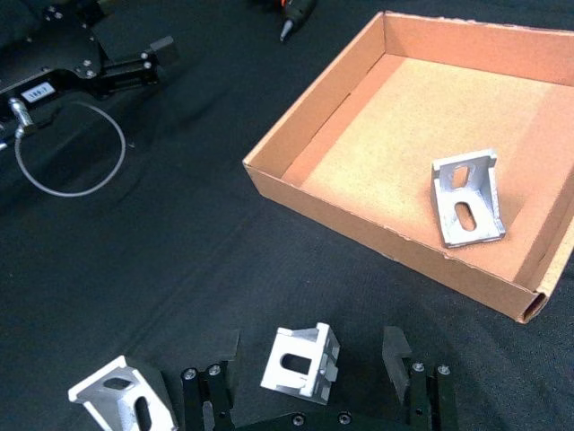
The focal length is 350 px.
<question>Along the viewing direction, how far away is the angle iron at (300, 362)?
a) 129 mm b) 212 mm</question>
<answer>b</answer>
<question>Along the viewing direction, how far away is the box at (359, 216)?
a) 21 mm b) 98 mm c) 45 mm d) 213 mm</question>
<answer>d</answer>
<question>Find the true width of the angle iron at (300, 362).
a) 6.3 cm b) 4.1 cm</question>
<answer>b</answer>
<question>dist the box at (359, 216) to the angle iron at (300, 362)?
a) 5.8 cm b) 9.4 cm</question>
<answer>b</answer>
